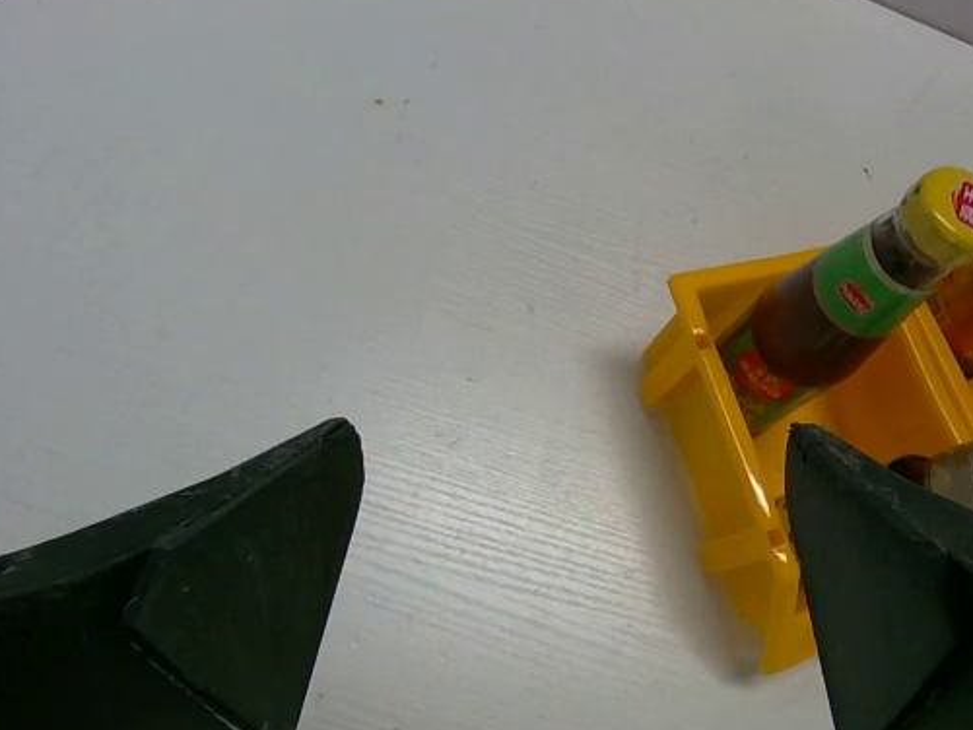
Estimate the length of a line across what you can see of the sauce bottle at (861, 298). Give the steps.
Physical size ≈ 3.9 cm
Edge pixels: (826, 249), (886, 332)
Size in pixels = √((886 − 826)² + (332 − 249)²) = 102 px
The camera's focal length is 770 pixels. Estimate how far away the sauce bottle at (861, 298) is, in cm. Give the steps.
Distance = focal length × physical size ÷ size in pixels = 770 × 3.9 ÷ 102 = 29.4 cm
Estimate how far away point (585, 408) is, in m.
0.395
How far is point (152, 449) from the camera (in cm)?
33.6
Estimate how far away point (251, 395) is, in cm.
35.5
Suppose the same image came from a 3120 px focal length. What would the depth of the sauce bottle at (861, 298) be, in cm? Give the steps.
Distance = focal length × physical size ÷ size in pixels = 3120 × 3.9 ÷ 102 = 119.3 cm
